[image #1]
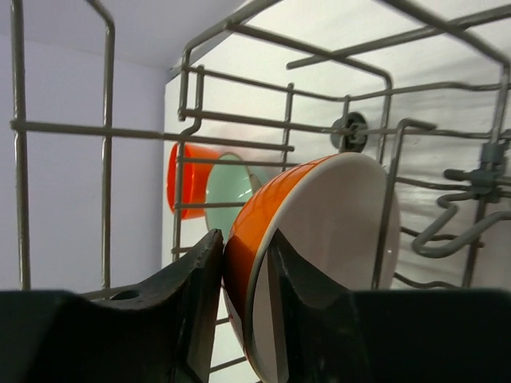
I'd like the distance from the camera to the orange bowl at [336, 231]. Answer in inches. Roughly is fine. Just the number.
8

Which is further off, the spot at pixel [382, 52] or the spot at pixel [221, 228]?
spot at pixel [221, 228]

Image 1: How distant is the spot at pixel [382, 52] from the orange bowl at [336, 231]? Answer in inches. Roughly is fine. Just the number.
6

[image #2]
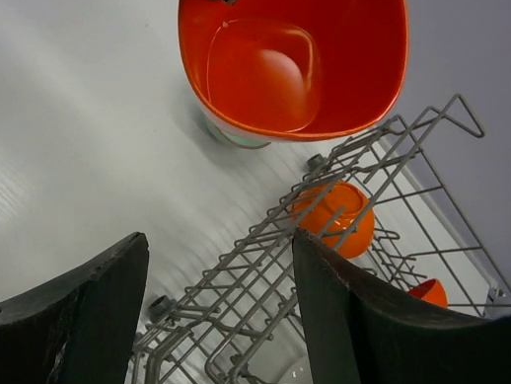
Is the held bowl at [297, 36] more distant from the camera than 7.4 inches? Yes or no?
yes

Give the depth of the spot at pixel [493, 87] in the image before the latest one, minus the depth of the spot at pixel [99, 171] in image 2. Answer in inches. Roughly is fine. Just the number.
-11

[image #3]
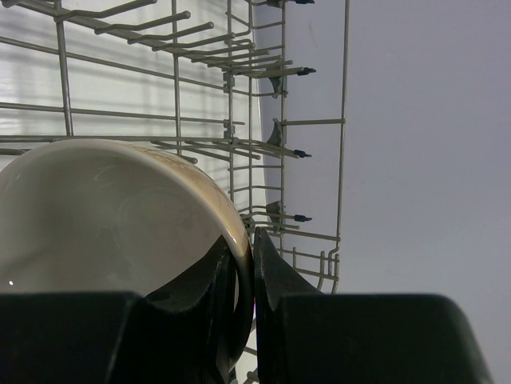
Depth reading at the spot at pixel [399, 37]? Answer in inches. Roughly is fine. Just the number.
17

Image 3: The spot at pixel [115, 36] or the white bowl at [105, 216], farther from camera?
spot at pixel [115, 36]

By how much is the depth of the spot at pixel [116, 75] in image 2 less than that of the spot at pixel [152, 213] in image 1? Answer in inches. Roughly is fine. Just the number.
12

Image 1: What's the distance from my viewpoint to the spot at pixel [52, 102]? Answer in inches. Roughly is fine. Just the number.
26

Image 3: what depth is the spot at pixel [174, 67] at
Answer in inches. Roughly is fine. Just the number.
13

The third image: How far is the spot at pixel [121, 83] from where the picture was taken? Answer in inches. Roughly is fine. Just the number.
11

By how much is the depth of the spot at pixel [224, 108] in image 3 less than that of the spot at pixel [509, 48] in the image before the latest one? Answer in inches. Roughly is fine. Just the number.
6

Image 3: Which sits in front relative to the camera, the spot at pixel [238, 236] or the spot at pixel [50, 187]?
spot at pixel [238, 236]

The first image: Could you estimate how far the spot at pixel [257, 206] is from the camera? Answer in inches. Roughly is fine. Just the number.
5

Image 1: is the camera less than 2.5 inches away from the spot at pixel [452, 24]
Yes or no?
no

